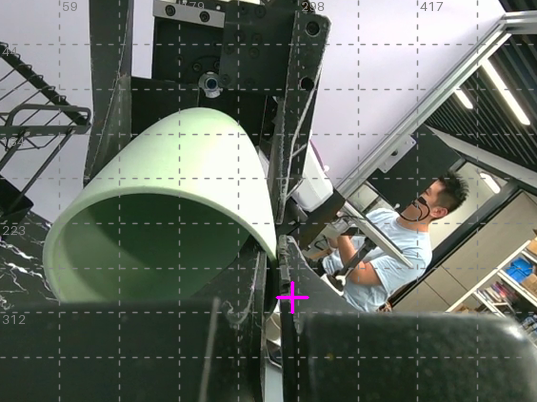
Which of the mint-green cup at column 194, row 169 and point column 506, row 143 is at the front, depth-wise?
the mint-green cup at column 194, row 169
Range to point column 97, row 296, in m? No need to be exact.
0.14m
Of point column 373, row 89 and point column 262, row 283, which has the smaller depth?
point column 262, row 283
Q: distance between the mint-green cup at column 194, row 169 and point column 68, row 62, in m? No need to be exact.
0.71m
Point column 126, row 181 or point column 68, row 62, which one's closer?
point column 126, row 181
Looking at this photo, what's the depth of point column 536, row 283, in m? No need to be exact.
3.18m
